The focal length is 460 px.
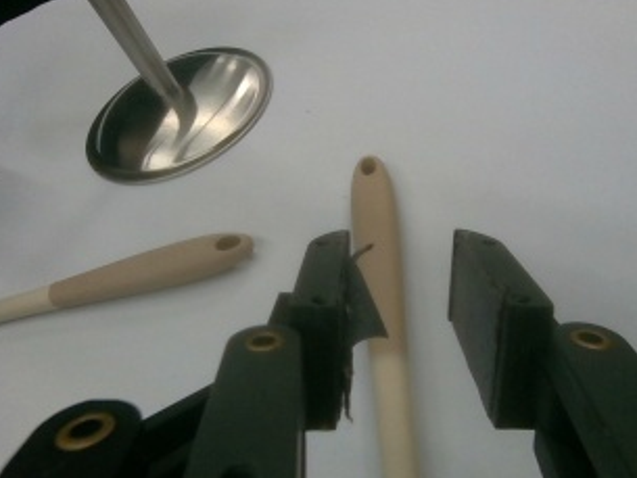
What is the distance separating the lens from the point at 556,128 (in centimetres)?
24.0

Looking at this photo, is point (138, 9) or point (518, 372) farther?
point (138, 9)

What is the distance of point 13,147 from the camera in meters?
0.395

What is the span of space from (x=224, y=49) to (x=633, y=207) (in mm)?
316

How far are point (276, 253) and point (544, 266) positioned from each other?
135 millimetres

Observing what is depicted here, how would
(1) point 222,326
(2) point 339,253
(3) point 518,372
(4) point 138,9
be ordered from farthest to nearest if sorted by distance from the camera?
(4) point 138,9, (1) point 222,326, (2) point 339,253, (3) point 518,372

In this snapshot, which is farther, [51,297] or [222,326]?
[51,297]

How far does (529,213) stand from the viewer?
8.50 inches

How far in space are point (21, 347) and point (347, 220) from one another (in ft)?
0.640

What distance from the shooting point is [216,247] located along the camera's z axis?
0.802ft

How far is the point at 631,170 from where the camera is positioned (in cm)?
21.2

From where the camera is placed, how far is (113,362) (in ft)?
0.797

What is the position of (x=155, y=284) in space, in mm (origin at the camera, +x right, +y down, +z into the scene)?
(-86, 25, 252)

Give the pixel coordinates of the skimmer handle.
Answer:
[385, 299]

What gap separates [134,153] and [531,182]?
0.864 feet

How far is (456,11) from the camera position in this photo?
12.82 inches

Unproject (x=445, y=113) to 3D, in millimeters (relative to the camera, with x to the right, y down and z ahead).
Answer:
(78, -77, 271)

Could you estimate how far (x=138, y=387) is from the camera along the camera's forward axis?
9.07 inches
